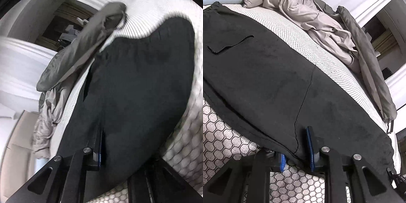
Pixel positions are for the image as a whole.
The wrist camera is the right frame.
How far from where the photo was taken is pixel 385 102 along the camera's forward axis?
0.553m

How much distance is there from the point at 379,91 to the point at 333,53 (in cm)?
37.6

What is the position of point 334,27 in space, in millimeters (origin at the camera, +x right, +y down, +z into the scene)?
(208, -497, 568)

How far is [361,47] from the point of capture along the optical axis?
1.893 feet

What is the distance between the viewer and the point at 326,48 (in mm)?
579

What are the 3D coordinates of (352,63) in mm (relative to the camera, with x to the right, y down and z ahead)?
(320, -254, 625)

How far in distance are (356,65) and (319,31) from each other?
1.063 feet

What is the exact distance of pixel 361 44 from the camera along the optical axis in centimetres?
58.1

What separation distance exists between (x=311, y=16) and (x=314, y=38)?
0.584 ft

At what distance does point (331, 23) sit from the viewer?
56.6 centimetres

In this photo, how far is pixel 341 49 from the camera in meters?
0.592

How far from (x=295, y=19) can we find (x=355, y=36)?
0.434 meters

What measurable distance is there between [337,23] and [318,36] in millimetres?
226

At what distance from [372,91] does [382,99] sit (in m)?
0.096

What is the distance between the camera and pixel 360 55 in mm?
574

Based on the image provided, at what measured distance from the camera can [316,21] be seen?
53.2 centimetres

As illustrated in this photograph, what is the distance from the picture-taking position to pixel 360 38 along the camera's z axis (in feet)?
1.967

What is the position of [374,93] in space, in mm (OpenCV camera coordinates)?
(432, -51, 558)
